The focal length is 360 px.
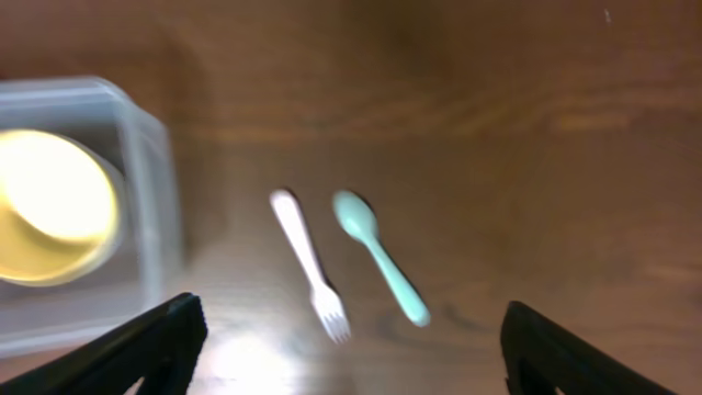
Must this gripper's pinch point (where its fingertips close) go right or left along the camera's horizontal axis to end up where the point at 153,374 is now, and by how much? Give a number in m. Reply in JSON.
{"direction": "left", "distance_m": 0.042}

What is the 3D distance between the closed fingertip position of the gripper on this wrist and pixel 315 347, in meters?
0.307

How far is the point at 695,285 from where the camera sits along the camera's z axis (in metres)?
0.416

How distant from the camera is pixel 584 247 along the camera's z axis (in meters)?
0.400

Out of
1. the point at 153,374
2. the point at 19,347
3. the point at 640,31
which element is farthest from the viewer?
the point at 640,31

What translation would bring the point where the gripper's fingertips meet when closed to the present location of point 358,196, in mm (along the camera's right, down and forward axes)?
(11, -34, 278)

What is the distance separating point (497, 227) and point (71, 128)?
44.4cm

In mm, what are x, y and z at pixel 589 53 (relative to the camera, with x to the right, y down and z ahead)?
(270, -159, 394)

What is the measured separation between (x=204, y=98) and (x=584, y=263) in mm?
449

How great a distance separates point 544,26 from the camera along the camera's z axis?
15.26 inches

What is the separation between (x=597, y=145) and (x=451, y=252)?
0.679 ft

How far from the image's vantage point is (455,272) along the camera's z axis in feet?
1.266

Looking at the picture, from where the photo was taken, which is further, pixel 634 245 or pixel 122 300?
pixel 634 245

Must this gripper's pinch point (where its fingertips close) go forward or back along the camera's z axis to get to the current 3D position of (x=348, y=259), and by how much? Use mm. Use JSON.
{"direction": "forward", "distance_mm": 279}

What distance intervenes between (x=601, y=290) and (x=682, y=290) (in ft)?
0.337

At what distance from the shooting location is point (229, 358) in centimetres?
36.5

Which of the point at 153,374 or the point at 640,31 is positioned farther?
the point at 640,31

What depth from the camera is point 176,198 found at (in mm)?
354

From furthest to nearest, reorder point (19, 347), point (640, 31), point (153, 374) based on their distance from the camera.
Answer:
point (640, 31) > point (19, 347) > point (153, 374)

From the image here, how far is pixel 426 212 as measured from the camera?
1.249ft

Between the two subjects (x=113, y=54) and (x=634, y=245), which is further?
(x=634, y=245)

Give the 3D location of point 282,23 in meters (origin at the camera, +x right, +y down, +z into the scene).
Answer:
(-0.066, -0.175, 0.360)

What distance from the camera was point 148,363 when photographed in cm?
7.3

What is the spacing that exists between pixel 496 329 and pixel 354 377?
16.4cm

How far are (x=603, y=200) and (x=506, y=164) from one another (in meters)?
0.125

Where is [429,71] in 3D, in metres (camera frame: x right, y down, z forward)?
(0.087, -0.132, 0.377)

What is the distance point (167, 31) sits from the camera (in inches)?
13.73
